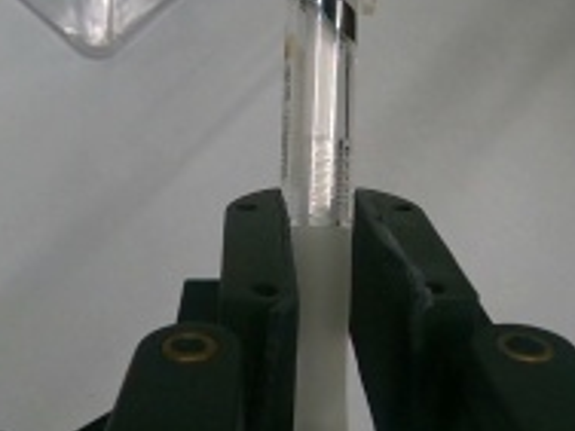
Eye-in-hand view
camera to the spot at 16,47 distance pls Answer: 21.2 cm
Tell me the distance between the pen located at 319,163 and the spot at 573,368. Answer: 4.3 cm
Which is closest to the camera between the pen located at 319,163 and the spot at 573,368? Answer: the spot at 573,368
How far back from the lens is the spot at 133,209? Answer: 20.6 cm
